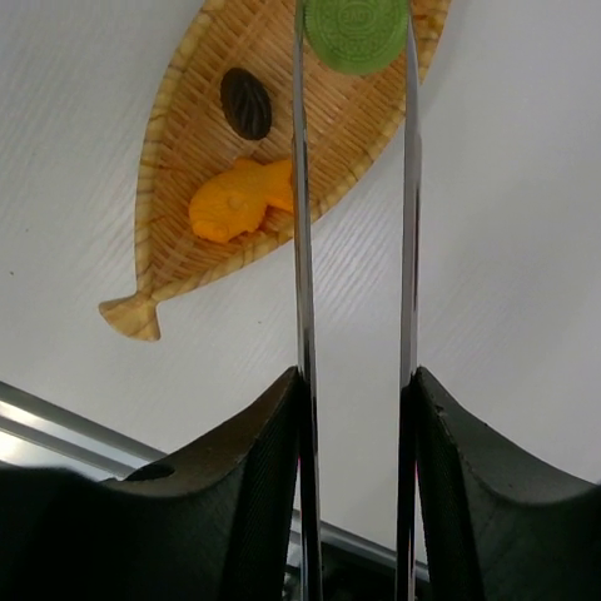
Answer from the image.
Prompt: How far do I need to slide sideways to line up with the orange woven tray at pixel x=182, y=124?
Response: 8.9 cm to the left.

Prompt: find the forward offset of the orange woven tray at pixel x=182, y=124 from the fingertips along the gripper's axis
Response: 14.5 cm.

